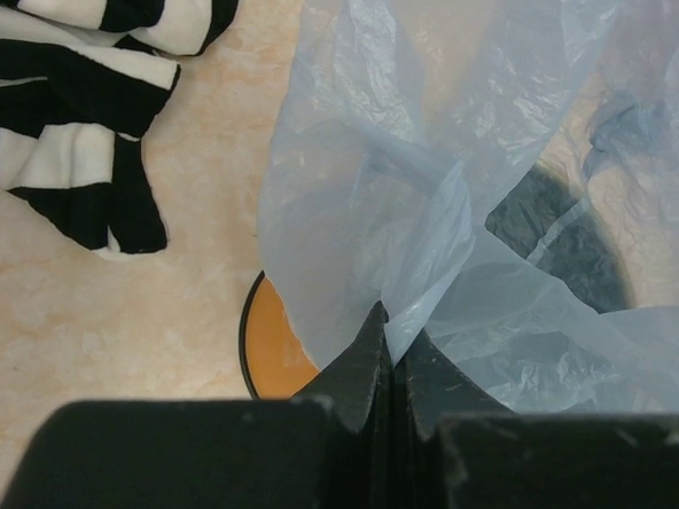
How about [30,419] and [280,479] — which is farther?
[30,419]

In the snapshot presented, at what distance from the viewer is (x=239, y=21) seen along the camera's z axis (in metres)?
0.563

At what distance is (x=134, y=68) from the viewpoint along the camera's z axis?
45.5cm

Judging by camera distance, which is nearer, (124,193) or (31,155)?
(31,155)

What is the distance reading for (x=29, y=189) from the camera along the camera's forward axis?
17.34 inches

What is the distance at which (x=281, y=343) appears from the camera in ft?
1.644

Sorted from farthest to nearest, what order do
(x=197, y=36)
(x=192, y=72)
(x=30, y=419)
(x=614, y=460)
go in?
(x=192, y=72) > (x=197, y=36) > (x=30, y=419) > (x=614, y=460)

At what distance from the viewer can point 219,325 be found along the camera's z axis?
1.606ft

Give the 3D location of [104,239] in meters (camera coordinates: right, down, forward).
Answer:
(-0.201, -0.014, 0.451)

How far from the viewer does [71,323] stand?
44.8 centimetres

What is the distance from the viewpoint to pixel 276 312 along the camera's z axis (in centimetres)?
50.5

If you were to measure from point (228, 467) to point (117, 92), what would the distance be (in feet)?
1.581

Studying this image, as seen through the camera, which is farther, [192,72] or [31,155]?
[192,72]

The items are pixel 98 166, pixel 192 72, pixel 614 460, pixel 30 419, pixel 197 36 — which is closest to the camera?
pixel 614 460

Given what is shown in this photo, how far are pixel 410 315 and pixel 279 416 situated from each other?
0.094 meters

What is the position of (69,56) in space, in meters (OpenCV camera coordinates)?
(-0.220, -0.162, 0.427)

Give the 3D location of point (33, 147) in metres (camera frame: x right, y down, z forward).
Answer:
(-0.248, -0.088, 0.430)

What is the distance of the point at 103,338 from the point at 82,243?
8.4 centimetres

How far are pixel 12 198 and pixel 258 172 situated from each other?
21.4 centimetres

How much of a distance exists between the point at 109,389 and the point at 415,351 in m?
0.414

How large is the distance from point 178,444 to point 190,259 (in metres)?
0.476

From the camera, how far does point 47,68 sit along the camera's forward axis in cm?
42.4

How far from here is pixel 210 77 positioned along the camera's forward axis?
537mm
